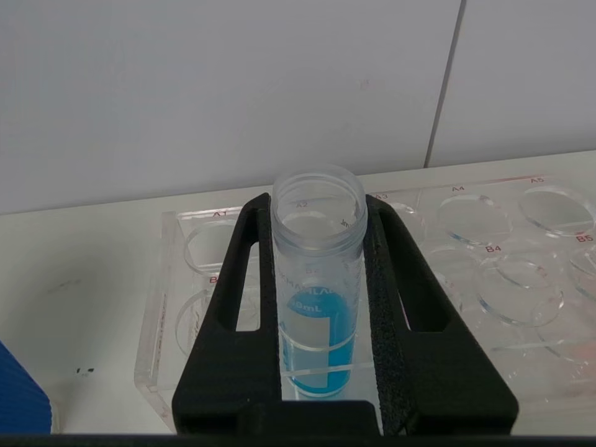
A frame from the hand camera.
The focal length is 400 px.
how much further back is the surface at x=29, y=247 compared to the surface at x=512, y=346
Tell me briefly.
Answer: Approximately 70 mm.
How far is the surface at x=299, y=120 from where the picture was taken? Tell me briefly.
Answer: The surface at x=299, y=120 sits about 277 mm away.
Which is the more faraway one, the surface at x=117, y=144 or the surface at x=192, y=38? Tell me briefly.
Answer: The more distant is the surface at x=117, y=144.
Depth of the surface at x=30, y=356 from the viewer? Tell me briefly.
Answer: Depth: 229 mm.
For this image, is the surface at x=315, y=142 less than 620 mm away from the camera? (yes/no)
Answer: Yes.
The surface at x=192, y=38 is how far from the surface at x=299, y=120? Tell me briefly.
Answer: The distance is about 87 mm.
